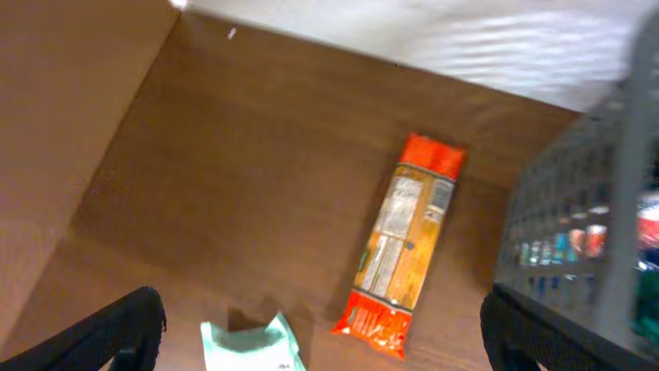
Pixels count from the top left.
Placing cropped thumbnails of the orange packet at (376, 318) and the teal packet at (262, 348) side by side in their original left-to-right order, which would be at the right end, the orange packet at (376, 318) or the teal packet at (262, 348)?
=> the orange packet
Which side of the orange packet at (376, 318), right or left in the camera view, faces away from the teal packet at (262, 348)?
=> right
